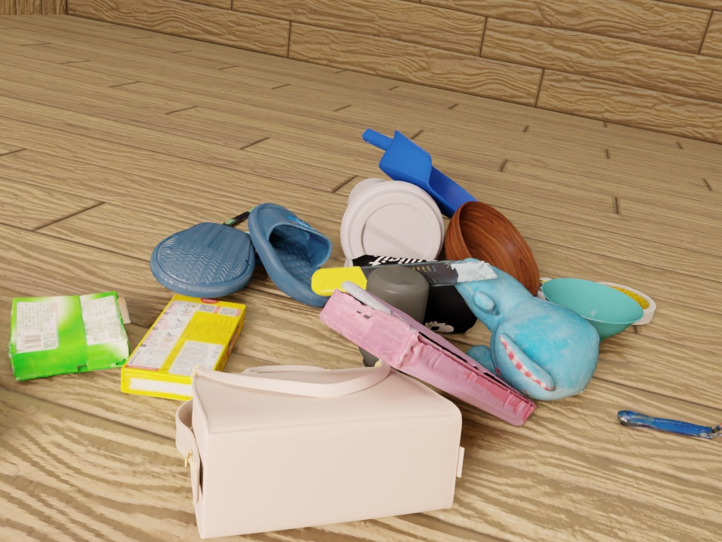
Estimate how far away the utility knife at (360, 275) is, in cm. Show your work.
Edges: (311, 282), (493, 268)
Actual size across the view ≈ 18.2 cm
Apparent size = √((493 - 311)² + (282 - 268)²) = 183 px
Focal length ≈ 700 px
Depth = focal length · actual size / apparent size = 700 · 18.2 / 183 = 69.6 cm
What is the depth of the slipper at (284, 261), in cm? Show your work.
Edges: (254, 207), (322, 306)
Actual size across the view ≈ 14.6 cm
Apparent size = √((322 - 254)² + (306 - 207)²) = 120 px
Depth = focal length · actual size / apparent size = 700 · 14.6 / 120 = 85.2 cm
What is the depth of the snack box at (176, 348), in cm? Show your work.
Edges: (121, 391), (244, 306)
Actual size across the view ≈ 14.2 cm
Apparent size = √((244 - 121)² + (391 - 306)²) = 150 px
Depth = focal length · actual size / apparent size = 700 · 14.2 / 150 = 66.3 cm
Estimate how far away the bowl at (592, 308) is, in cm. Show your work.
Edges: (552, 279), (622, 331)
Actual size across the view ≈ 10.6 cm
Apparent size = √((622 - 552)² + (331 - 279)²) = 87 px
Depth = focal length · actual size / apparent size = 700 · 10.6 / 87 = 85.3 cm
